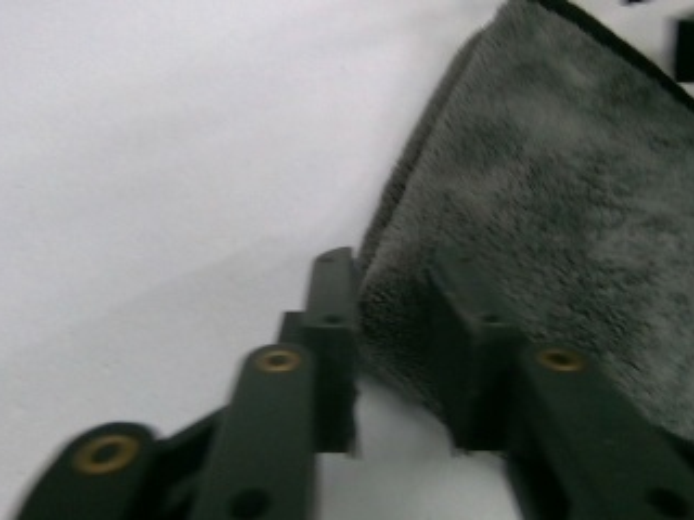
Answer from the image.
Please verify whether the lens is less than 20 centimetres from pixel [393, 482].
yes
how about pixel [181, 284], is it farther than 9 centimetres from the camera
yes
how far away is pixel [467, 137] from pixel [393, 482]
10.1 centimetres
